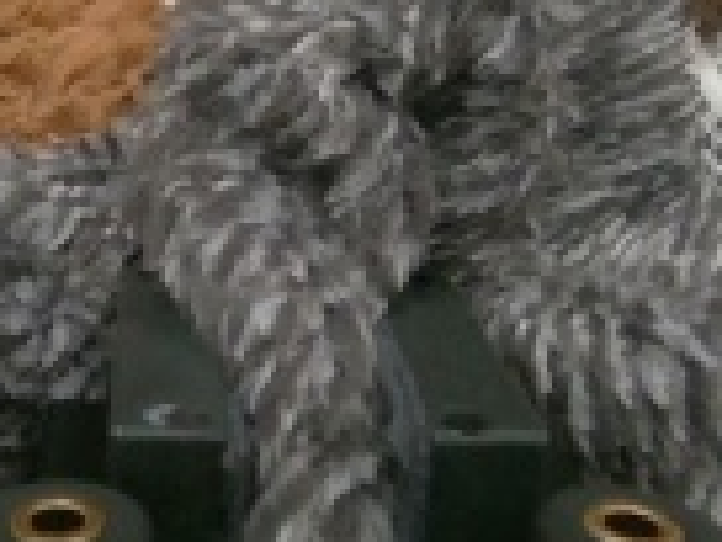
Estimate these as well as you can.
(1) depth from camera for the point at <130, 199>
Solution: 9.4 centimeters, roughly.
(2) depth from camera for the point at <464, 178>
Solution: 10.1 centimeters, roughly.
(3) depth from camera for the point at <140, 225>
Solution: 9.3 centimeters, roughly.
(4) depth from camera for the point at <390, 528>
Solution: 8.0 centimeters, roughly.
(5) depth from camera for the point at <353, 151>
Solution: 9.4 centimeters, roughly.
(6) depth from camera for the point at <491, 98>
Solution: 10.2 centimeters, roughly.
